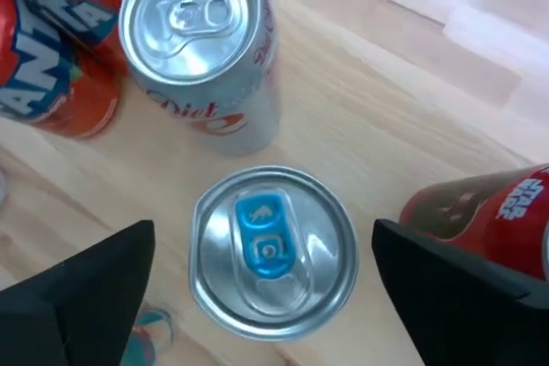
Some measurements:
Does a push to the left in the image carry the Diet Coke can at (202,62) toward or away from the red can at (499,229)?
[a] toward
[b] away from
[b] away from
Which arrow key, left or right, moves a cursor on this image from the red can at (499,229) toward the Diet Coke can at (202,62)?
[a] right
[b] left
[b] left
Which side of the orange Fanta can at (22,61) would you tap to send it away from the middle of the picture, right or left?
[a] right
[b] left
[a] right
